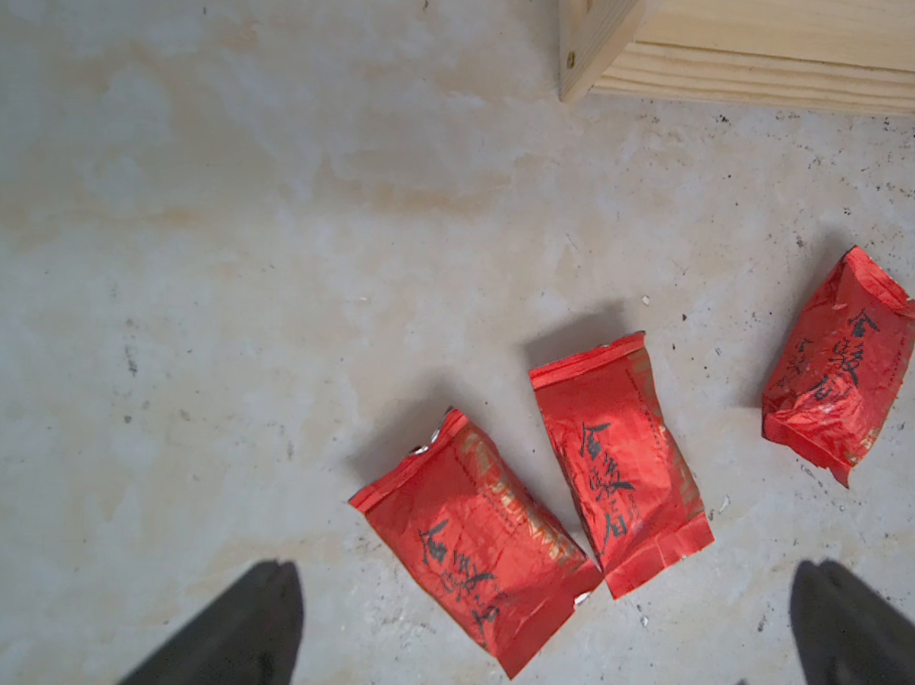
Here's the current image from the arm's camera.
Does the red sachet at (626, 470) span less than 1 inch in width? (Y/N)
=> N
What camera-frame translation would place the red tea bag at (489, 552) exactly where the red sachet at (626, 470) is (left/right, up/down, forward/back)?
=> 2.3 inches to the right, 0.9 inches up, 0.8 inches forward
